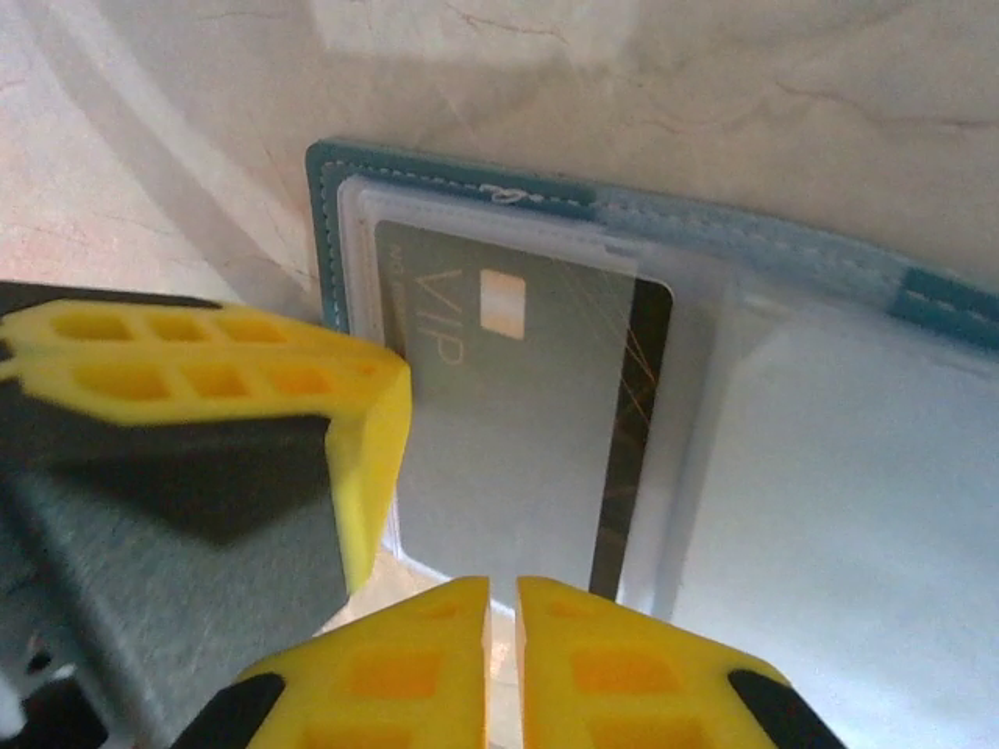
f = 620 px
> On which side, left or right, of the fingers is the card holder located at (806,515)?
Right.
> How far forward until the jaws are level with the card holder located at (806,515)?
Approximately 0.5 centimeters.
